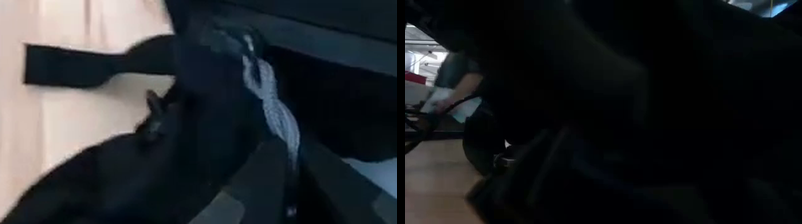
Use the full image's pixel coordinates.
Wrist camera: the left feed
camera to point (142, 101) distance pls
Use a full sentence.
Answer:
In camera coordinates, point (142, 101) has a depth of 28.2 cm.
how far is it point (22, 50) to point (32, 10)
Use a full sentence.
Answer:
A string stretched from point (22, 50) to point (32, 10) would measure 3.0 cm.
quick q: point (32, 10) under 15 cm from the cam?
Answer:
no
